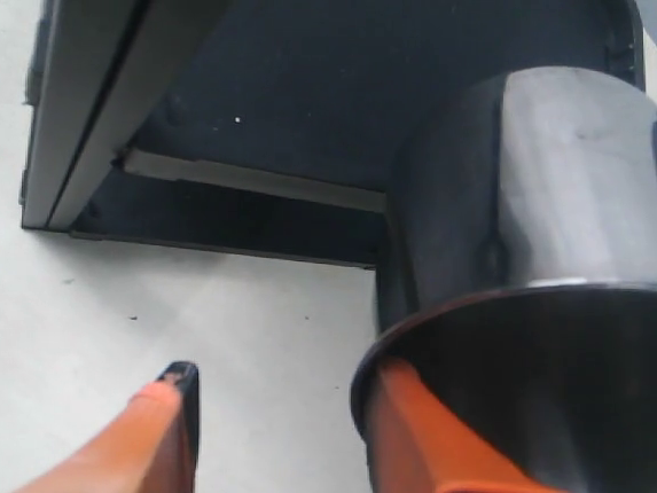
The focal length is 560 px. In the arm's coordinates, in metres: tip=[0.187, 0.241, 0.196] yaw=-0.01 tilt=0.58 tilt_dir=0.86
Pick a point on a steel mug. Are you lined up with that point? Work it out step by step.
Steel mug: pixel (522, 184)
Going straight down, the gripper lands at: (132, 332)
Gap right in the picture ~ 0.039 m
Gap up in the picture ~ 0.046 m
Picture right, in the arm's axes = (cos(yaw), sin(yaw)) = (cos(-0.01), sin(-0.01)) = (1.000, -0.010)
Picture up, in the arm's axes = (-sin(yaw), cos(yaw)) = (0.010, 1.000)
Move = gap right * picture right + gap up * picture up = 0.039 * (1.000, -0.010) + 0.046 * (0.010, 1.000) = (0.039, 0.046) m
New position = tip + move = (0.187, 0.241) + (0.039, 0.046) = (0.226, 0.287) m
Distance to move = sqrt(0.039**2 + 0.046**2) = 0.060 m
Lined up (within 0.02 m)? 0.060 >= 0.02, so no
